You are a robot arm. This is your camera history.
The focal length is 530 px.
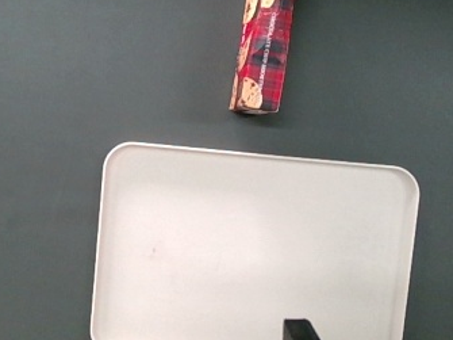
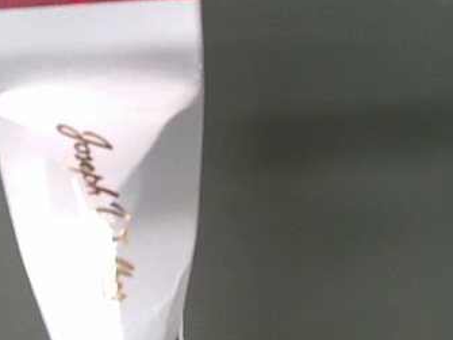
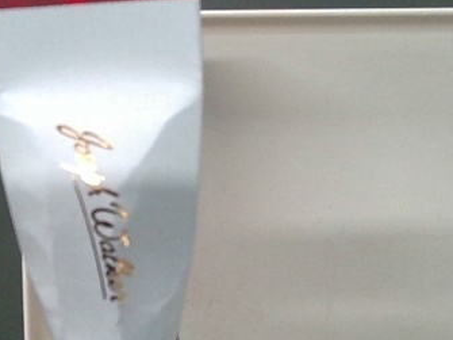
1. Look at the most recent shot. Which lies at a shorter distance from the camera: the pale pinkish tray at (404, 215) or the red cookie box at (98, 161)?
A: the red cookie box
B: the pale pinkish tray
A
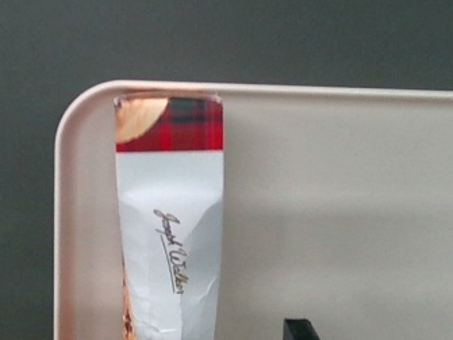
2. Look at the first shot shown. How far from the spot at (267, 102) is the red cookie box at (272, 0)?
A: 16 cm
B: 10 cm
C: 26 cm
B
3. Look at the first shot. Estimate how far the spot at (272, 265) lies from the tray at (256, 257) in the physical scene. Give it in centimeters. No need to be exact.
2 cm
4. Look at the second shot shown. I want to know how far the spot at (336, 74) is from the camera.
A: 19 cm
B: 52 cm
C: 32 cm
C
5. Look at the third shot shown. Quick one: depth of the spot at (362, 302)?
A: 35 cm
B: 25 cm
B
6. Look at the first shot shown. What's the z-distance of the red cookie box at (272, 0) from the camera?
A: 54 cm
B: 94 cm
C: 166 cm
A
